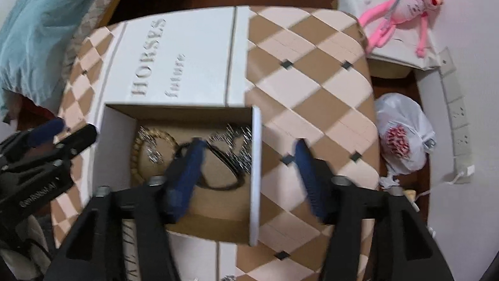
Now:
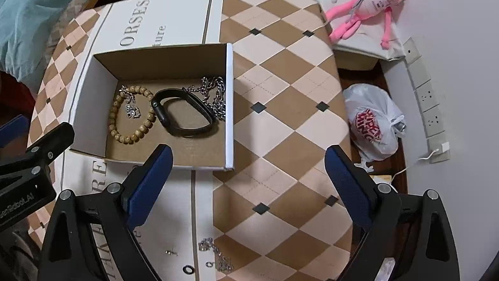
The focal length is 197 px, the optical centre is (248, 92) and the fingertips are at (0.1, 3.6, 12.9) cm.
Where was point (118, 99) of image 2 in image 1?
[138, 142]
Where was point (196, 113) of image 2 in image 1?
[220, 165]
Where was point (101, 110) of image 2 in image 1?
[122, 155]
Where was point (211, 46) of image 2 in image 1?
[236, 108]
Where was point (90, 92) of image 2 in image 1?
[108, 141]
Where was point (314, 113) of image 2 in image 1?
[346, 163]
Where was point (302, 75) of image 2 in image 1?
[337, 120]
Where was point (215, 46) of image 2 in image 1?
[240, 108]
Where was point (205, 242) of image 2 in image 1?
[227, 278]
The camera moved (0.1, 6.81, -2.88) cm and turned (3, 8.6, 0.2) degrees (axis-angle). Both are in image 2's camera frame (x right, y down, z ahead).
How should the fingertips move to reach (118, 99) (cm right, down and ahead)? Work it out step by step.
In image 1: (138, 142)
Lens distortion: too large to triangulate
Estimated depth ≈ 22.5 cm
Right of the camera ≈ -17.6 cm
Down from the camera ≈ 1.0 cm
Offset = (right, down, depth) − fingertips = (-17.6, 1.0, 22.5) − (0.1, 3.6, 12.9) = (-17.7, -2.6, 9.6) cm
Would the fingertips close on that exact spot? no
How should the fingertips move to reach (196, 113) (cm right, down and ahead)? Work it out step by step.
In image 1: (220, 165)
Lens distortion: small
Without the rotation = (220, 165) rotated by (-3, -8.6, -0.2) degrees = (188, 180)
Disparity in y = 180 − 113 = 67 px
Pixels from centre = 180 − 92 = 88 px
Depth = (focal length × move down − pixels from centre × move ahead) ÷ disparity = (197 × 6.81 − 88 × (-2.88)) ÷ 67 = (1341.57 − (-253.44)) ÷ 67 = 1595.01 ÷ 67 = 23.8 cm
Right of the camera ≈ -6.5 cm
Down from the camera ≈ 2.6 cm
Offset = (right, down, depth) − fingertips = (-6.5, 2.6, 23.8) − (0.1, 3.6, 12.9) = (-6.6, -1.0, 10.9) cm
Would the fingertips close on that exact spot? no
